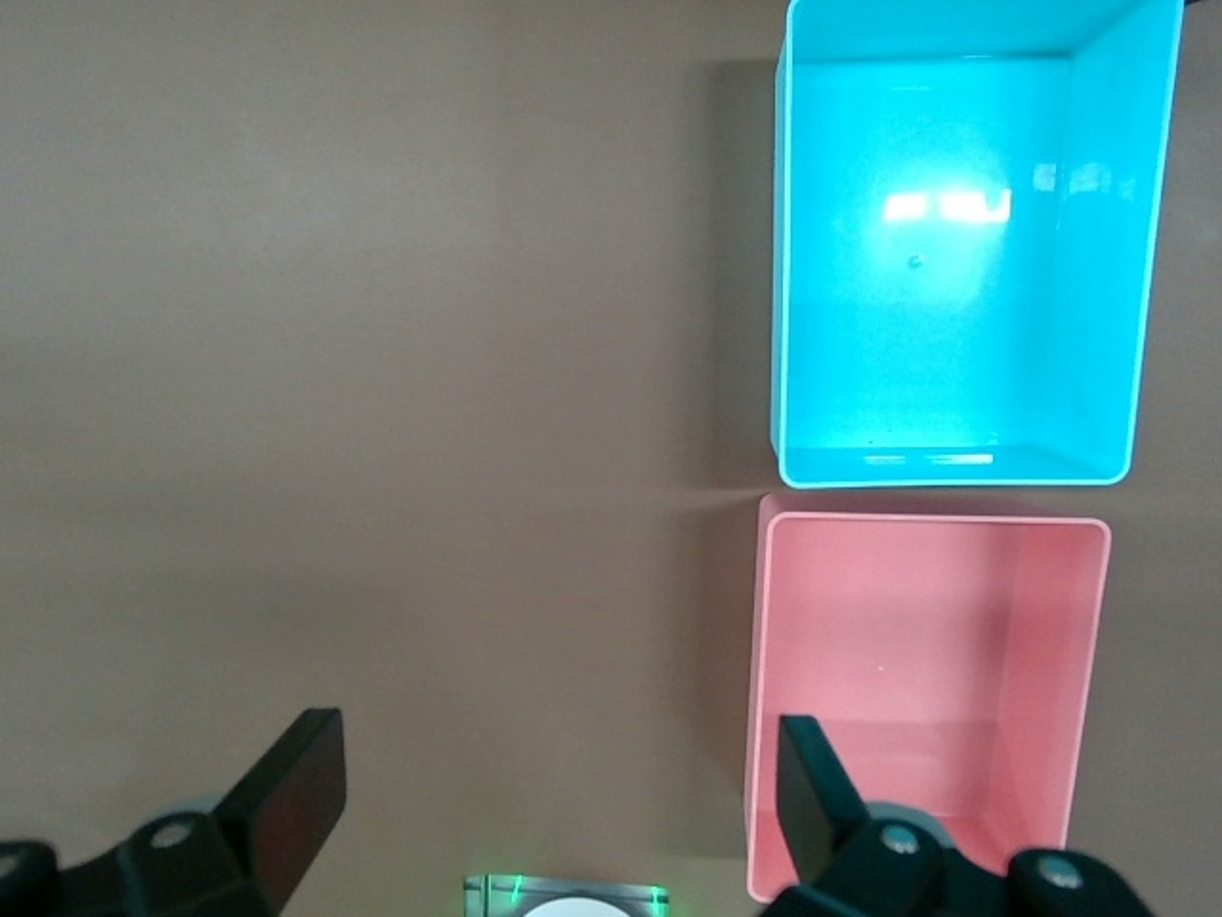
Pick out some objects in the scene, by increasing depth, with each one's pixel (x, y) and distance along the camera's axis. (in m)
- blue plastic bin: [969, 191], 0.566 m
- pink plastic bin: [946, 661], 0.636 m

